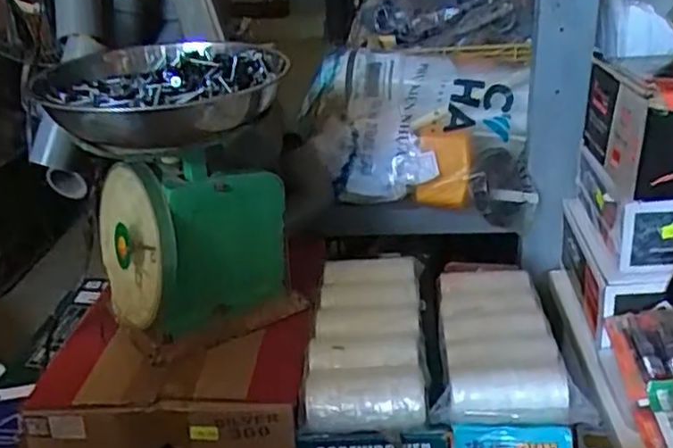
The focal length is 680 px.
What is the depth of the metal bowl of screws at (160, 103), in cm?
56.7
